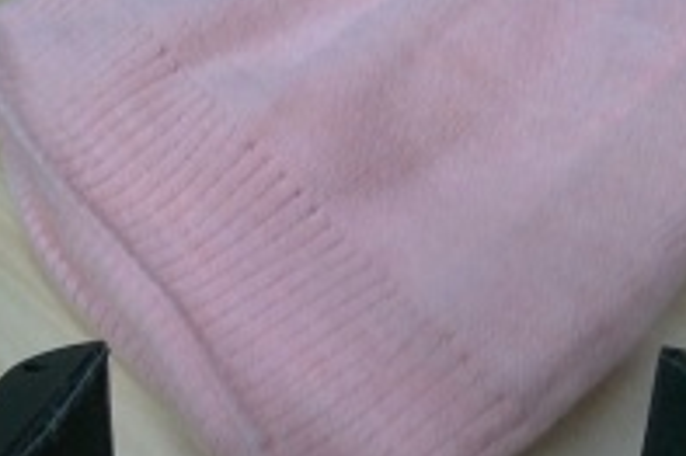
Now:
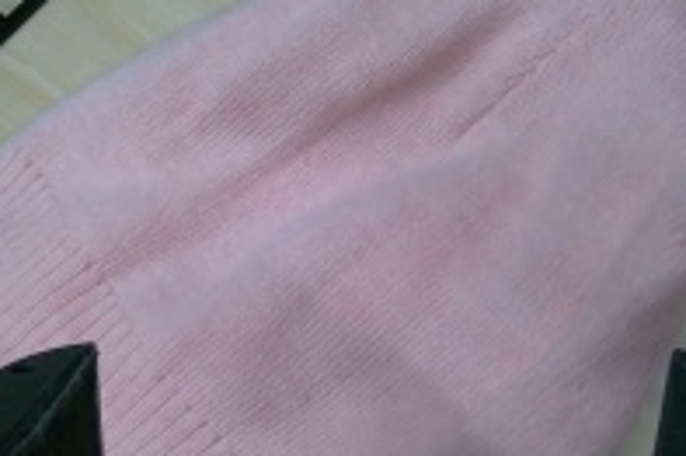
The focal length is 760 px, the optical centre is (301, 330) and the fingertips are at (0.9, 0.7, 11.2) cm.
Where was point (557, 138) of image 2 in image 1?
out of view
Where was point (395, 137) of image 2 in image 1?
out of view
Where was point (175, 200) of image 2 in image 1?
out of view
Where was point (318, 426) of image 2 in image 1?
[428, 191]
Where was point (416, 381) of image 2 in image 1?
[535, 129]
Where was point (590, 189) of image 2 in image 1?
out of view
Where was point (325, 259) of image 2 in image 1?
[428, 16]
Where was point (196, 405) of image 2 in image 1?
[291, 171]
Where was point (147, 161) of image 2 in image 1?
out of view
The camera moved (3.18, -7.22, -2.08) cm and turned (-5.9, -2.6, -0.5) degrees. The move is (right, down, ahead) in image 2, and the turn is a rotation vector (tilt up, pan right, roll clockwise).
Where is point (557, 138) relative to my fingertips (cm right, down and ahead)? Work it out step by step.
In image 1: out of view, so can't triangulate
Estimated depth ≈ 18.3 cm
Right of the camera = (x − centre x) × depth ÷ focal length = (557 − 301) × 18.3 ÷ 760 = 6.2 cm
Down from the camera = (y − centre y) × depth ÷ focal length = (138 − 330) × 18.3 ÷ 760 = -4.6 cm
From the fingertips = (right, down, depth) − fingertips = (6.2, -4.6, 18.3) − (0.9, 0.7, 11.2) = (5.3, -5.3, 7.1) cm
Is that point where the fingertips would close? no
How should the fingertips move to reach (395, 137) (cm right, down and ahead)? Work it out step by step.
In image 1: out of view, so can't triangulate
Estimated depth ≈ 20.4 cm
Right of the camera = (x − centre x) × depth ÷ focal length = (395 − 301) × 20.4 ÷ 760 = 2.5 cm
Down from the camera = (y − centre y) × depth ÷ focal length = (137 − 330) × 20.4 ÷ 760 = -5.2 cm
From the fingertips = (right, down, depth) − fingertips = (2.5, -5.2, 20.4) − (0.9, 0.7, 11.2) = (1.6, -5.9, 9.2) cm
Is that point where the fingertips would close? no
